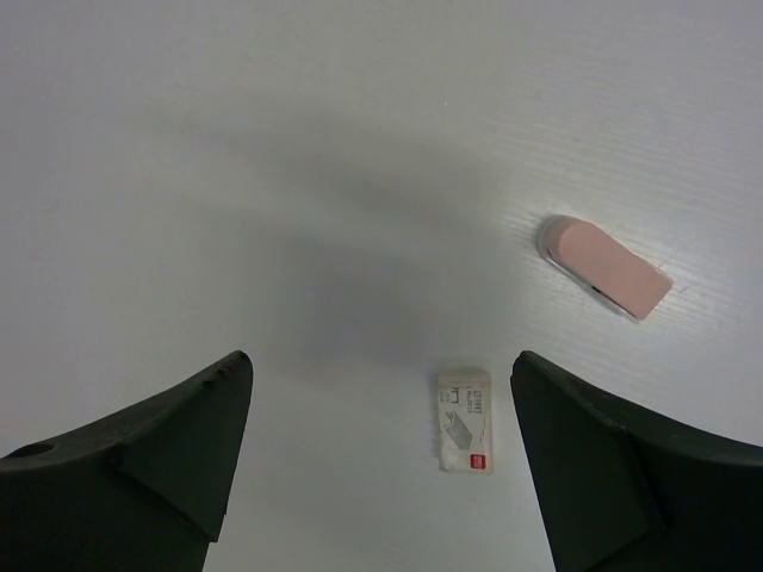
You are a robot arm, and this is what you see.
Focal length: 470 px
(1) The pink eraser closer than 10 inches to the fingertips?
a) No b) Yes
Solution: b)
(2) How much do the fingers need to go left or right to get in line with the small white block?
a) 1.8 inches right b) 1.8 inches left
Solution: a)
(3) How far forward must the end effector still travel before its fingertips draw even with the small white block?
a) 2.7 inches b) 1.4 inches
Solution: b)
